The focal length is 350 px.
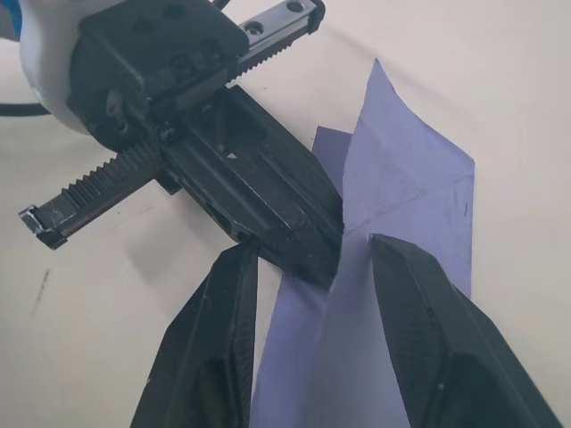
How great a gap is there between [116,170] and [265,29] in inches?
2.58

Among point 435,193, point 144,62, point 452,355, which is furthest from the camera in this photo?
point 435,193

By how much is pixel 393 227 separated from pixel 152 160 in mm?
80

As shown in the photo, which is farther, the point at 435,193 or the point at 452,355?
the point at 435,193

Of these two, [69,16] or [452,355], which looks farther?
[69,16]

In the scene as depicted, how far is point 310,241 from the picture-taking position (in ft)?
0.309

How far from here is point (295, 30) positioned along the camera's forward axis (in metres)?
0.118

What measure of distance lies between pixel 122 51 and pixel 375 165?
7.8 centimetres

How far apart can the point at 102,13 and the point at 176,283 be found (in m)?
0.094

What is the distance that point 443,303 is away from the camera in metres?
0.065

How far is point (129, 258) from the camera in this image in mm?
145

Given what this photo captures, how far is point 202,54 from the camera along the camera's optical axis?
0.096 metres

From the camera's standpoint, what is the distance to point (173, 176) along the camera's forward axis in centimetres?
11.4

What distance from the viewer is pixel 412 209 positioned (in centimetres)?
11.6

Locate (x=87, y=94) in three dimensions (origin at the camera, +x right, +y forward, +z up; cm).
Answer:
(-6.0, 10.5, 3.5)

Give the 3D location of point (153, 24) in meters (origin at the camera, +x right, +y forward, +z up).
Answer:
(-0.036, 0.095, 0.051)

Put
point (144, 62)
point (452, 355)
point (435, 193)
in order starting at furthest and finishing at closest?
point (435, 193)
point (144, 62)
point (452, 355)

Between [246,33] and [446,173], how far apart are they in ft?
0.297

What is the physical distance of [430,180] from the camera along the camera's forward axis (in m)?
0.128

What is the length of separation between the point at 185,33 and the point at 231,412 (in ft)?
0.309

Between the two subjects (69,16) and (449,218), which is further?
(449,218)

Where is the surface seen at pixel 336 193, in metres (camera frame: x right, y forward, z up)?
(0.015, 0.103, 0.005)

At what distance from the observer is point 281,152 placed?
106 millimetres
